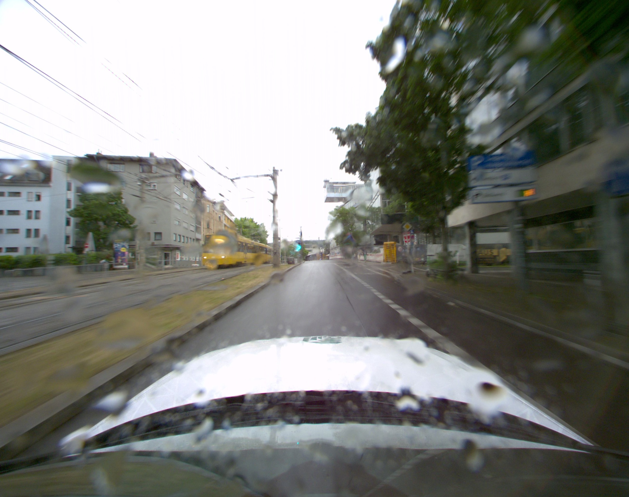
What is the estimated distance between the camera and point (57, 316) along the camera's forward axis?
5.69 meters

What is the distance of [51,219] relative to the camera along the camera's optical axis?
34846mm

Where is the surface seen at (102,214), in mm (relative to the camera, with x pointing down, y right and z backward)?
(-4214, -28433, -30851)

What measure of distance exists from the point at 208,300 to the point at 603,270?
37.4 feet

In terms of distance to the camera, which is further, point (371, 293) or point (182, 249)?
point (182, 249)

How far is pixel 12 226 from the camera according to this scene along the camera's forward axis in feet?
112

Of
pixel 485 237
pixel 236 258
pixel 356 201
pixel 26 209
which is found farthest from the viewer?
pixel 356 201

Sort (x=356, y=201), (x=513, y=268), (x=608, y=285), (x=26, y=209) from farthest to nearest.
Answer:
1. (x=356, y=201)
2. (x=26, y=209)
3. (x=513, y=268)
4. (x=608, y=285)

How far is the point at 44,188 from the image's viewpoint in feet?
115

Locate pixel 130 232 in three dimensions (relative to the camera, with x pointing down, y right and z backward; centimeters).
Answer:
(-200, -2623, -3275)

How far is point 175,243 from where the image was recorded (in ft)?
130

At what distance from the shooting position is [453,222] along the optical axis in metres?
14.9

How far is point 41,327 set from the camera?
16.3 feet

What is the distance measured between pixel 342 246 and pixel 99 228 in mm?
38866

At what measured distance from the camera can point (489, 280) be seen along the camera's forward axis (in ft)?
32.8

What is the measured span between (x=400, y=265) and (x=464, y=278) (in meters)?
11.9

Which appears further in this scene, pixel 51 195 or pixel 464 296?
pixel 51 195

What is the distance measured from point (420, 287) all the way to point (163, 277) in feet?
49.9

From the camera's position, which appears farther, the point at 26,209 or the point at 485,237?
the point at 26,209

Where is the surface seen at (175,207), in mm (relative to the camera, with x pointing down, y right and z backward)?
(-6718, -24385, -40119)

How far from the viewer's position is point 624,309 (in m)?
4.84

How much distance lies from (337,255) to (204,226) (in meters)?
32.5

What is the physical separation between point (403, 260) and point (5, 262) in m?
42.4
